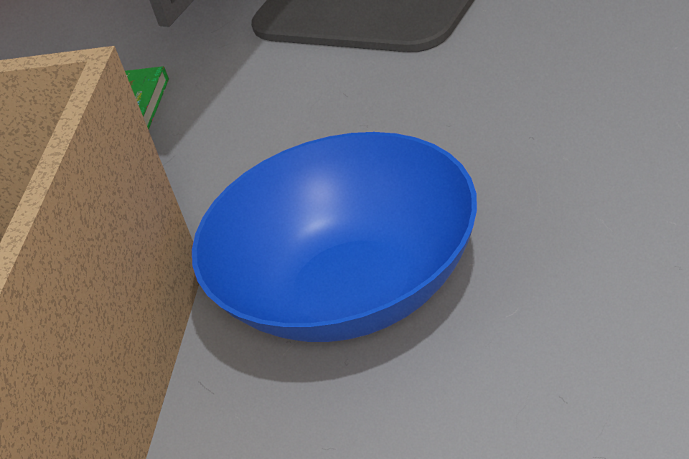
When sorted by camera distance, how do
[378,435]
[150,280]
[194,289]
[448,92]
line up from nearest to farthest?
[378,435], [150,280], [194,289], [448,92]

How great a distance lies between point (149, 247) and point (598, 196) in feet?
0.89

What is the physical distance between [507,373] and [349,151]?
7.44 inches

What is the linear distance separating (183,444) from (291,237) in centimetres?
15.8

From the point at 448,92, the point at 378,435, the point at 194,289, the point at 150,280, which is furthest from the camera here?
the point at 448,92

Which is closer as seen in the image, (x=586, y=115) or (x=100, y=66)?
(x=100, y=66)

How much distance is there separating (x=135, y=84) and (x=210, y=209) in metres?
0.24

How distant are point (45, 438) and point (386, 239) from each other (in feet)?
0.89

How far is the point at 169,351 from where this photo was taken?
30.42 inches

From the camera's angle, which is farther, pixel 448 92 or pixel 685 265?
pixel 448 92

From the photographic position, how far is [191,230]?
0.87 meters

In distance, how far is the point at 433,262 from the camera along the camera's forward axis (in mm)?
778

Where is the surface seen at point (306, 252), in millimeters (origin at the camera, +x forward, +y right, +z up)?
(820, -23, -14)

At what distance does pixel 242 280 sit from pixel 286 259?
38mm

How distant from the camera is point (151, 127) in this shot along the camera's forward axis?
3.202 feet

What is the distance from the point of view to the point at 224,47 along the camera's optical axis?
1038 mm

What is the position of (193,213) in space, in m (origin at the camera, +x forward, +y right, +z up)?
(0.885, -0.101, 0.011)

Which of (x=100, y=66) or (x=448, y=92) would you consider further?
(x=448, y=92)

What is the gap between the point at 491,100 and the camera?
35.61 inches

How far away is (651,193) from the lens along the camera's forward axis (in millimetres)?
797

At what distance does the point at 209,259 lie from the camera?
0.78 meters

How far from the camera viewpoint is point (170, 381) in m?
0.77

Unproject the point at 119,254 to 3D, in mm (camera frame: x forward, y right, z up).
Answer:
(715, -122, -13)
